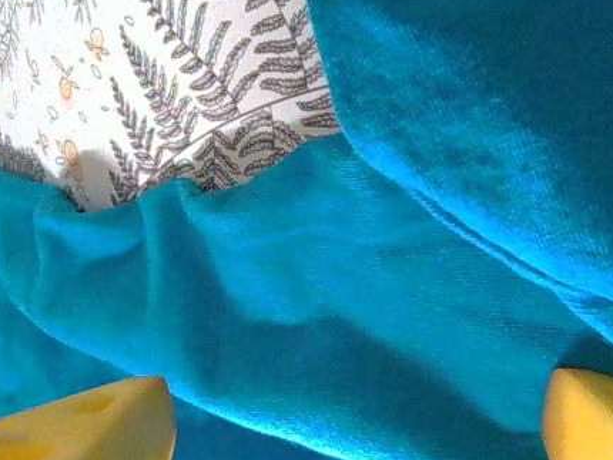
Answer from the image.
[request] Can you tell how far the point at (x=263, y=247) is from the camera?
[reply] 13.1 cm.
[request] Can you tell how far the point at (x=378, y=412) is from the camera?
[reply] 11.0 cm.
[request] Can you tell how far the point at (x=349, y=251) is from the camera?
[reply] 11.3 cm.
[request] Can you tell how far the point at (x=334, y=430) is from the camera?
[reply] 11.5 cm.
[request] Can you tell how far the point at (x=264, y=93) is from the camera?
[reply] 12.4 cm.
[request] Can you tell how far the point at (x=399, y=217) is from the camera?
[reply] 10.0 cm.
